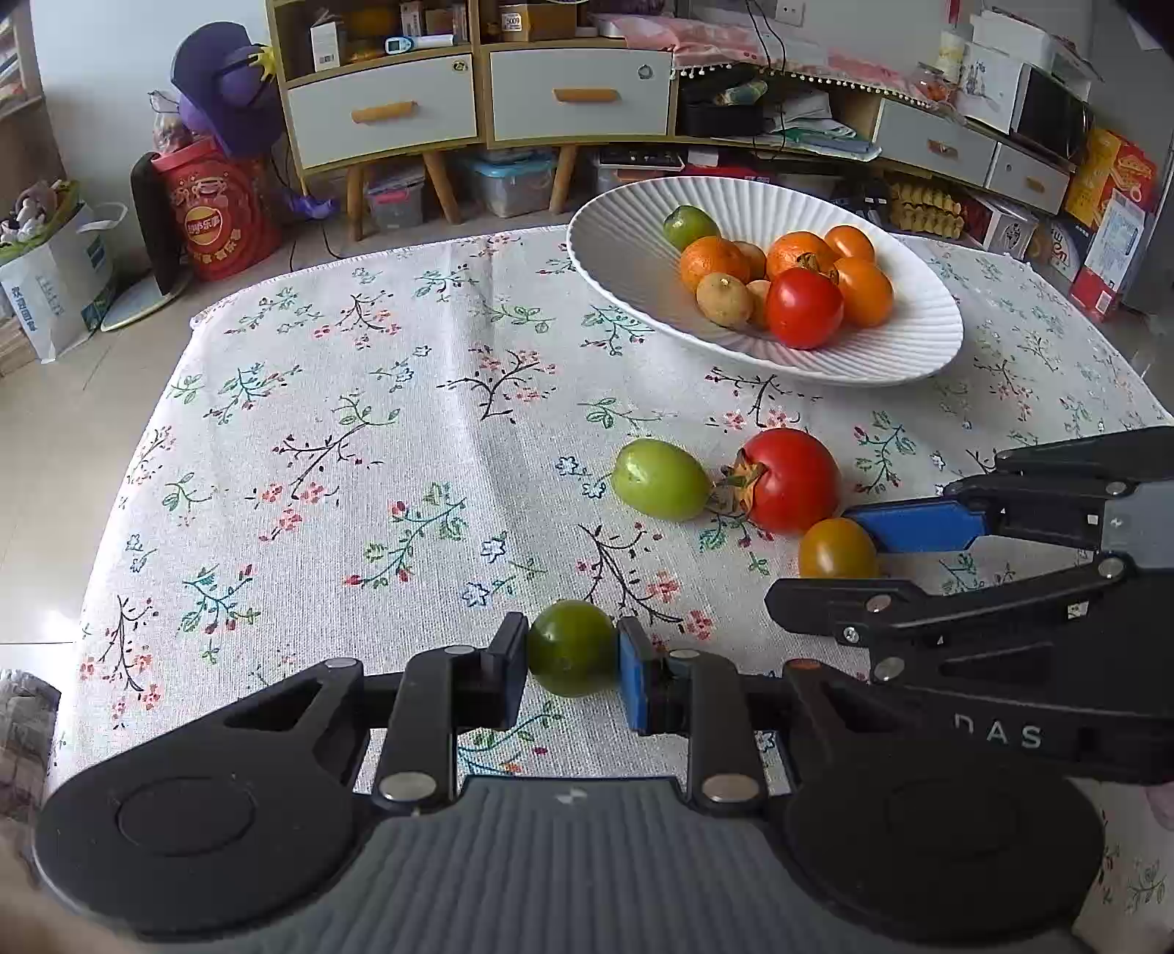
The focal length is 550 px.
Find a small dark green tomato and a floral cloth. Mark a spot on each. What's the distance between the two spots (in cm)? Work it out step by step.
Small dark green tomato: at (572, 658), depth ≈ 13.3 cm
Floral cloth: at (367, 411), depth ≈ 22.5 cm
Gap across the image ≈ 11.9 cm
Depth gap = 22.5 - 13.3 = 9.2 cm
Straight-line distance = √(gap across the image² + depth gap²) = √(11.9² + 9.2²) = 15.0 cm
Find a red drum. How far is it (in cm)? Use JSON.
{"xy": [220, 213], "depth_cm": 85.2}
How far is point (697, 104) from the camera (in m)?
0.86
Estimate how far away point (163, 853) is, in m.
0.04
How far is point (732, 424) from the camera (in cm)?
22.1
